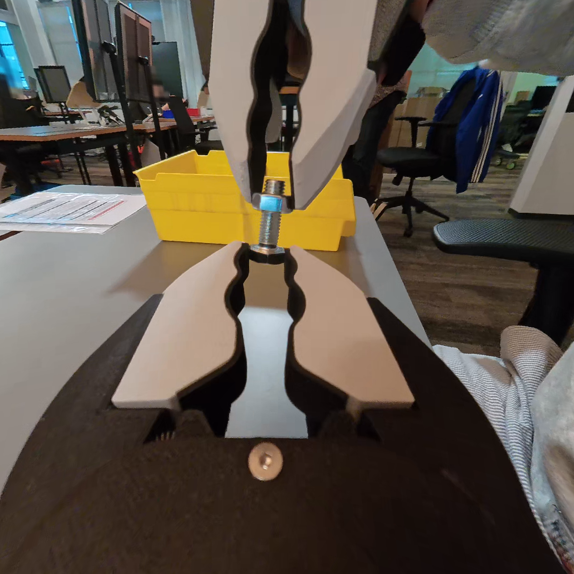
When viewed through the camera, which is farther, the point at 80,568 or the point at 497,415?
the point at 497,415

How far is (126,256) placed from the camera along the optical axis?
0.38 meters

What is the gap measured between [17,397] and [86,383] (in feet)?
0.68

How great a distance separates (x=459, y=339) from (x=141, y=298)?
4.639ft

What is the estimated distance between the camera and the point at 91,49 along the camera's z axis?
78.0 centimetres

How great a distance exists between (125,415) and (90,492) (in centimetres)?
1.6

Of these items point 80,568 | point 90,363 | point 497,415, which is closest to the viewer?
point 80,568

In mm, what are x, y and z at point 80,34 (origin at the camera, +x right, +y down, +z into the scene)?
(-595, -726, 737)

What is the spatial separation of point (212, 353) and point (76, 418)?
1.21 inches

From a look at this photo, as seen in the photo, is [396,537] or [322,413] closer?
[396,537]

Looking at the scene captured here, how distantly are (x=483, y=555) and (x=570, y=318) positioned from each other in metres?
0.49

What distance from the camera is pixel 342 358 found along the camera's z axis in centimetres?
7.6

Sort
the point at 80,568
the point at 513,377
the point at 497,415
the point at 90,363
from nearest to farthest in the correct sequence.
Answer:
the point at 80,568
the point at 90,363
the point at 497,415
the point at 513,377

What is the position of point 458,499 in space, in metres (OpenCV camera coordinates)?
(0.027, 0.033, 0.050)

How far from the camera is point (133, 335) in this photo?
7.8 cm

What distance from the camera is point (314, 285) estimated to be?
0.10 m

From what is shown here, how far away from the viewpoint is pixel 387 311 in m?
0.09

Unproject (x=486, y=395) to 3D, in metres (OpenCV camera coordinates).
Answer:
(0.190, 0.103, 0.298)

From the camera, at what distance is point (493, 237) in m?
0.36

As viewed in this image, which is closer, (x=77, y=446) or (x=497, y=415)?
(x=77, y=446)

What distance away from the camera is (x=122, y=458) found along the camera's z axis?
0.05m

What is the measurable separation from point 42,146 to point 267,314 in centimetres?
249.0

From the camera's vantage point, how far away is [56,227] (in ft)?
1.49
